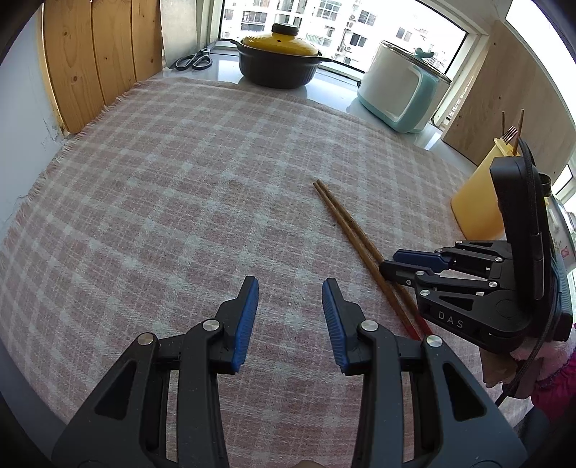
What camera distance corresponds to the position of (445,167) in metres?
0.35

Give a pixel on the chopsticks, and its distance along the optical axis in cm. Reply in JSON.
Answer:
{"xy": [346, 216], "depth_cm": 22.1}

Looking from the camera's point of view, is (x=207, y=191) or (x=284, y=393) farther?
(x=207, y=191)

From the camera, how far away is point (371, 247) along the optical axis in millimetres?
207

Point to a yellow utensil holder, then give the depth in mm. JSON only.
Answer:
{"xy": [475, 202], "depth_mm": 232}

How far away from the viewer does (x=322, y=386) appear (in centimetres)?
13.7

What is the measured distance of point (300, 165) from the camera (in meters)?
0.25

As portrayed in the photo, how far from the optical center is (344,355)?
0.07 meters

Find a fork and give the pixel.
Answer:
[508,135]

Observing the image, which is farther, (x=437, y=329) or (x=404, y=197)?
(x=404, y=197)

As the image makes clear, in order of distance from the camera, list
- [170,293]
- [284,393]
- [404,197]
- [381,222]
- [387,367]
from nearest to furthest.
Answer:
[387,367], [284,393], [170,293], [381,222], [404,197]

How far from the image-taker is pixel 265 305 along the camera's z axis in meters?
0.16

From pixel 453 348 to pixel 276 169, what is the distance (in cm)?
28.8

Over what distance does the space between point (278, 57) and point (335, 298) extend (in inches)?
14.33

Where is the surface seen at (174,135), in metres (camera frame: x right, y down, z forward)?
(-0.145, -0.117, 0.237)

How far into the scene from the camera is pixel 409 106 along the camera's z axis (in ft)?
0.94

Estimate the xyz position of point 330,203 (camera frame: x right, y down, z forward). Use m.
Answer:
(0.043, -0.024, 0.225)

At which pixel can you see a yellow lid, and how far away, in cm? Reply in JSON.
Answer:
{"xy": [279, 43], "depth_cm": 27.9}

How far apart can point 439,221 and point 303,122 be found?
241 millimetres

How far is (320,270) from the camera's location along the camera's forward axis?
7.43 inches

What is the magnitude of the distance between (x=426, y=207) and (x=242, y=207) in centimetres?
24.4
